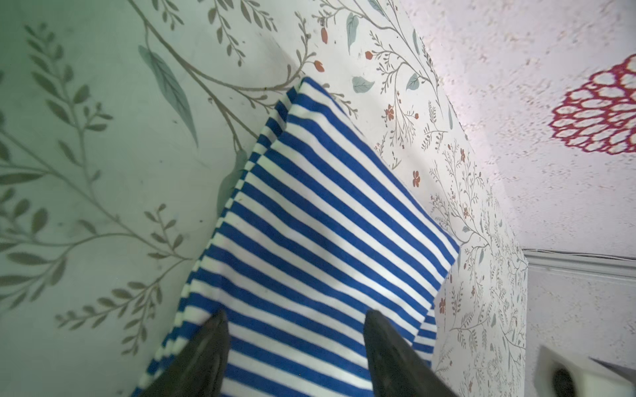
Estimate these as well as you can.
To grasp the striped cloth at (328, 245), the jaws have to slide right.
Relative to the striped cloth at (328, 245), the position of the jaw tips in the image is lower.
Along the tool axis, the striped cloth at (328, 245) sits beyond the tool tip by 3.6 cm.
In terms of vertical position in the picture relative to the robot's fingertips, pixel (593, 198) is further up.
